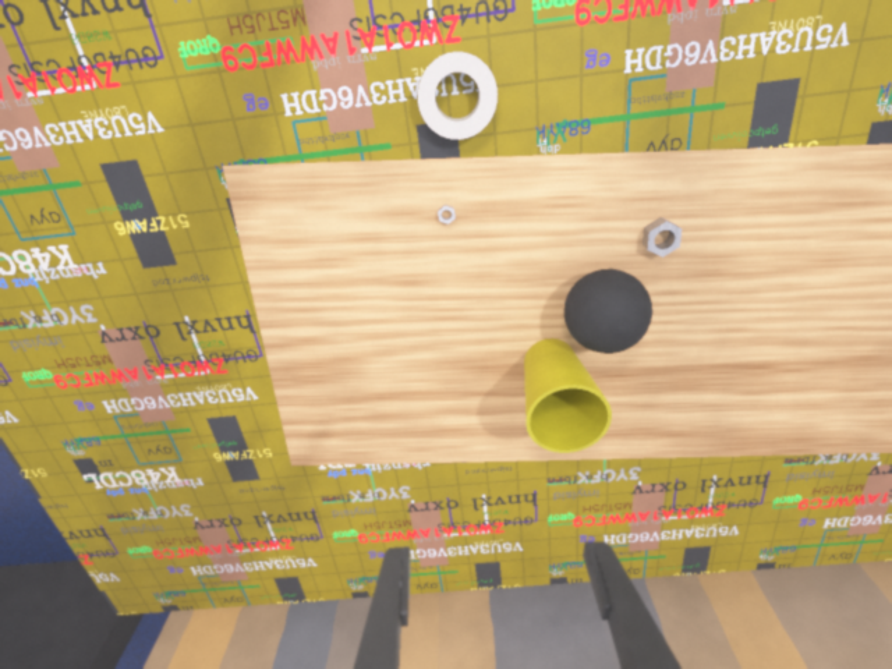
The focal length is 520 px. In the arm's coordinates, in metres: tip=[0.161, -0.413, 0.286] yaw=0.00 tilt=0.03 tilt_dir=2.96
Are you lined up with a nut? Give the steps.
Nut: pixel (446, 219)
Where the gripper would land: (462, 197)
Offset right in the picture ≈ -0.013 m
Offset up in the picture ≈ -0.016 m
Picture right, in the arm's axes = (cos(yaw), sin(yaw)) = (cos(0.00), sin(0.00)) = (1.000, 0.000)
Picture up, in the arm's axes = (-sin(yaw), cos(yaw)) = (0.000, 1.000)
Move = offset right · picture right + offset up · picture up = -0.013 · (1.000, 0.000) + (-0.016) · (0.000, 1.000) = (-0.013, -0.016) m
Target = tip + move = (0.161, -0.413) + (-0.013, -0.016) = (0.148, -0.429) m
Length of the move = √((-0.013)² + (-0.016)²) = 0.021 m
Lined up (within 0.02 m)? 0.021 ≥ 0.02, so no
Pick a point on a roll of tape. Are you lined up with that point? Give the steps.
Roll of tape: pixel (481, 108)
Where the gripper would land: (462, 197)
Offset right in the picture ≈ 0.013 m
Offset up in the picture ≈ 0.068 m
Picture right, in the arm's axes = (cos(yaw), sin(yaw)) = (cos(0.00), sin(0.00)) = (1.000, 0.000)
Picture up, in the arm's axes = (-sin(yaw), cos(yaw)) = (0.000, 1.000)
Move = offset right · picture right + offset up · picture up = 0.013 · (1.000, 0.000) + 0.068 · (0.000, 1.000) = (0.013, 0.068) m
Target = tip + move = (0.161, -0.413) + (0.013, 0.068) = (0.174, -0.345) m
Length of the move = √(0.013² + 0.068²) = 0.069 m
Lined up (within 0.02 m)? 0.069 ≥ 0.02, so no
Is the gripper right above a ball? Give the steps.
Ball: pixel (608, 311)
Where the gripper would land: (462, 197)
Offset right in the picture ≈ 0.108 m
Offset up in the picture ≈ -0.070 m
Picture right, in the arm's axes = (cos(yaw), sin(yaw)) = (cos(0.00), sin(0.00)) = (1.000, 0.000)
Picture up, in the arm's axes = (-sin(yaw), cos(yaw)) = (0.000, 1.000)
Move = offset right · picture right + offset up · picture up = 0.108 · (1.000, 0.000) + (-0.070) · (0.000, 1.000) = (0.108, -0.070) m
Target = tip + move = (0.161, -0.413) + (0.108, -0.070) = (0.269, -0.483) m
Length of the move = √(0.108² + (-0.070)²) = 0.129 m
Lined up (within 0.02 m)? 0.129 ≥ 0.02, so no
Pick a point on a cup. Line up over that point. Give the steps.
Cup: pixel (563, 409)
Where the gripper would land: (462, 197)
Offset right in the picture ≈ 0.089 m
Offset up in the picture ≈ -0.176 m
Picture right, in the arm's axes = (cos(yaw), sin(yaw)) = (cos(0.00), sin(0.00)) = (1.000, 0.000)
Picture up, in the arm's axes = (-sin(yaw), cos(yaw)) = (0.000, 1.000)
Move = offset right · picture right + offset up · picture up = 0.089 · (1.000, 0.000) + (-0.176) · (0.000, 1.000) = (0.089, -0.176) m
Target = tip + move = (0.161, -0.413) + (0.089, -0.176) = (0.250, -0.589) m
Length of the move = √(0.089² + (-0.176)²) = 0.197 m
Lined up before the move (within 0.02 m)? 0.197 ≥ 0.02, so no
